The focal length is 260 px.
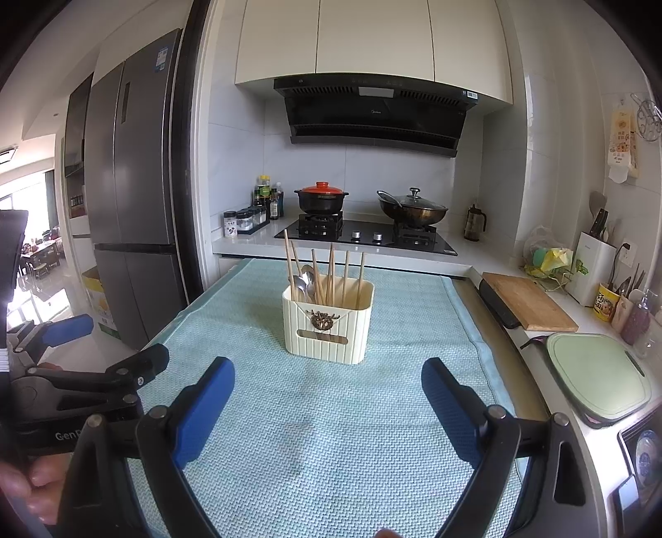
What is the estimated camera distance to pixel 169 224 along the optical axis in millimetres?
912

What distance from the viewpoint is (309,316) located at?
1.471 feet

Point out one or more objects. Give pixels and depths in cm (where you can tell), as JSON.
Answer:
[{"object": "wooden cutting board", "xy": [527, 302], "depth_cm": 54.3}, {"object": "green board", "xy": [596, 377]}]

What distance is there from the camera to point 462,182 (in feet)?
3.983

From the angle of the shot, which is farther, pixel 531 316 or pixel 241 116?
pixel 241 116

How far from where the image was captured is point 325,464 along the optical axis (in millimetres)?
288

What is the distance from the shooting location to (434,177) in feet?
4.071

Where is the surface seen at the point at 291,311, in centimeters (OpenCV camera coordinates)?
(-6.5, 4.5, 45.4)

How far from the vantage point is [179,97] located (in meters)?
0.656

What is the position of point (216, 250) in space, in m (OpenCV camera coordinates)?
(-0.467, -0.151, 0.993)

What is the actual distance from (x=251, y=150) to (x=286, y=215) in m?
0.448

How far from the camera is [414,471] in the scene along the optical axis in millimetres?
271

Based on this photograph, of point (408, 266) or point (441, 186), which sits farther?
point (441, 186)

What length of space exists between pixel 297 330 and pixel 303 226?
2.464ft

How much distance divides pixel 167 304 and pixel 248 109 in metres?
1.082

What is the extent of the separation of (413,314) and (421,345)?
0.137 metres

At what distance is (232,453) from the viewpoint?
0.291 metres

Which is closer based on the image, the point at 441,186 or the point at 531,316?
the point at 531,316
